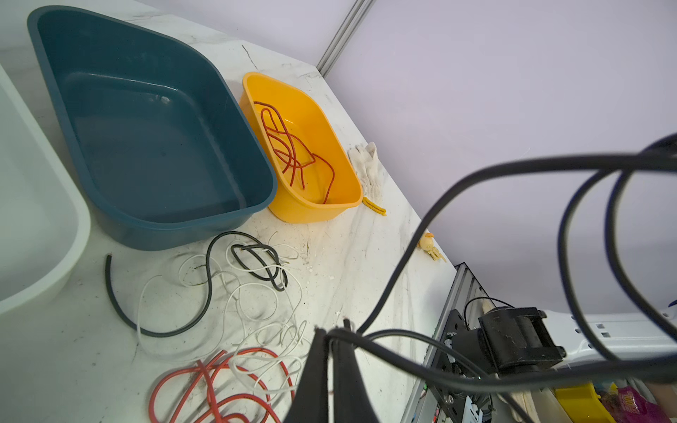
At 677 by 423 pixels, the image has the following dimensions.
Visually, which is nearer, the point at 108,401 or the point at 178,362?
the point at 108,401

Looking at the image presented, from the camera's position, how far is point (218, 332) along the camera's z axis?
22.6 cm

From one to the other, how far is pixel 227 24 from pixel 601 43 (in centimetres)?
76.0

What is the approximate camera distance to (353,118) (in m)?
0.793

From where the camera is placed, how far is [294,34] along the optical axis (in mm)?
650

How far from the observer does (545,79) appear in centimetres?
51.1

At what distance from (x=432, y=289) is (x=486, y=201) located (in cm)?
28.4

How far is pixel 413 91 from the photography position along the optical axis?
66.8cm

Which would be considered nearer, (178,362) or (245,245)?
(178,362)

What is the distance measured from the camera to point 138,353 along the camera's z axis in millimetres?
186

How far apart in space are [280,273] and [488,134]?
59.1 centimetres

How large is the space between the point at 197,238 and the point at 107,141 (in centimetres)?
13.6

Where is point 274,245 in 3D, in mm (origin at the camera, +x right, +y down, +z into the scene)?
(-76, 46, 315)

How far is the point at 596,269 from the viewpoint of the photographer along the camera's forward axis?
0.526 meters

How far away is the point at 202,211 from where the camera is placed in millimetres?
274

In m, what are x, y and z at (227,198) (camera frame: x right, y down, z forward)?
(-0.133, -0.011, 0.303)

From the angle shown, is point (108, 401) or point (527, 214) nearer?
point (108, 401)

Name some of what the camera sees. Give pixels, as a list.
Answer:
- loose white cable (253,292)
- black cable (549,163)
